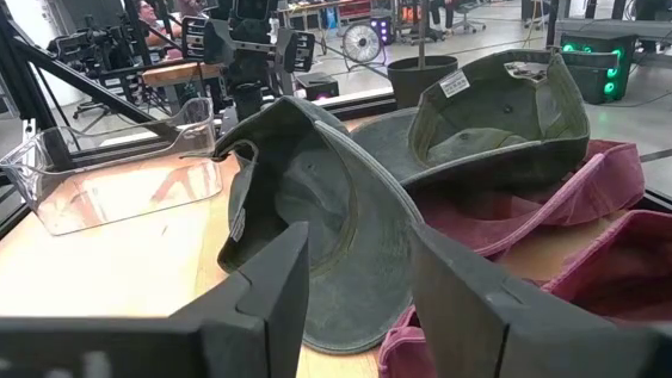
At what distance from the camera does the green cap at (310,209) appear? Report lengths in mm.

In camera coordinates, the green cap at (310,209) has a depth of 395 mm.

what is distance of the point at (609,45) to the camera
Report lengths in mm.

The camera sees the point at (609,45) at a depth of 3006 mm.

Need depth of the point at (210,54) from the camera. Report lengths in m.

The distance from the camera to the point at (210,54) is 0.523 m.

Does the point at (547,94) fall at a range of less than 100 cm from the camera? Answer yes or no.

yes

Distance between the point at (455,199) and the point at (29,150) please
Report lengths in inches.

The straight-line distance between the point at (455,199) and the point at (29,150) is 25.2 in.

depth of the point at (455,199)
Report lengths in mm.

The distance between the lens and the point at (455,199) is 417 mm.

